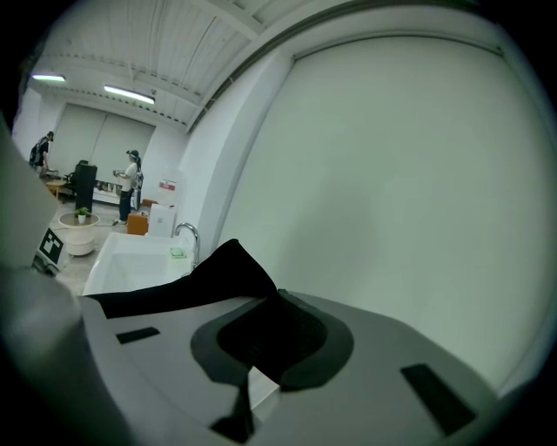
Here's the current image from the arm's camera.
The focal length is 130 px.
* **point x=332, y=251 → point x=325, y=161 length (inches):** 11.9
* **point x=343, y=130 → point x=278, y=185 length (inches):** 12.8
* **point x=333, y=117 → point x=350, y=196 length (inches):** 13.7
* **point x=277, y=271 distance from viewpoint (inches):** 18.5
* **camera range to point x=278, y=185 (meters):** 0.533
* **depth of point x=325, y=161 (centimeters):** 41.8
